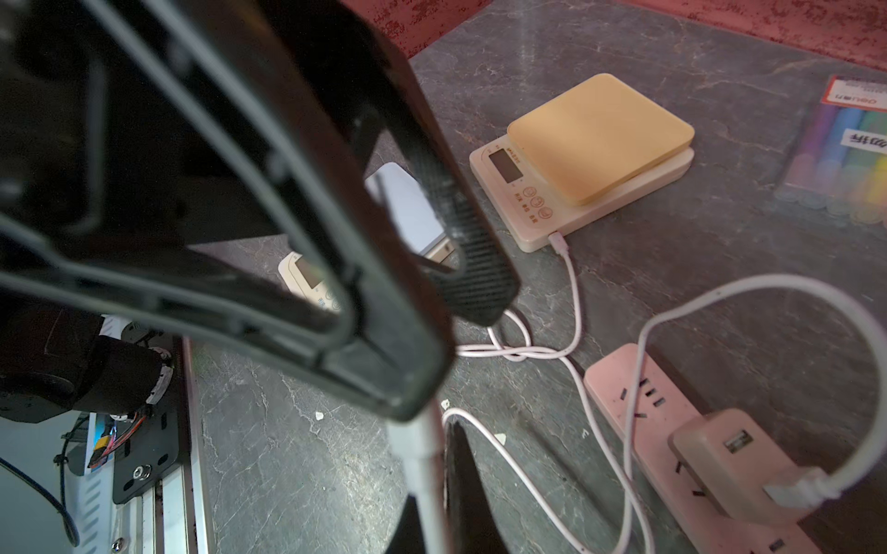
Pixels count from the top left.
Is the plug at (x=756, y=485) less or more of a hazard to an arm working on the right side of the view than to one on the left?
more
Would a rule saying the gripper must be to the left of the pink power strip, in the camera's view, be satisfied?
yes
